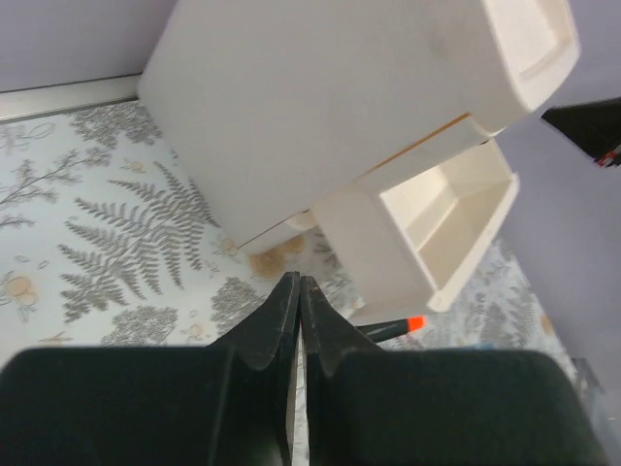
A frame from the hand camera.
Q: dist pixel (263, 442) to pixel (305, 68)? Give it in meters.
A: around 0.197 meters
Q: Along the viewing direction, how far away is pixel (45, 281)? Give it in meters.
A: around 0.249 meters
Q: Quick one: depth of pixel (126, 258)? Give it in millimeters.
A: around 286 millimeters
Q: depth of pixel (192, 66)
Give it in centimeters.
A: around 26.4 centimeters
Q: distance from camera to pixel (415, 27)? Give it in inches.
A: around 6.5 inches
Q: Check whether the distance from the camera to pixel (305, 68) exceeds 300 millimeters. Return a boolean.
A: false
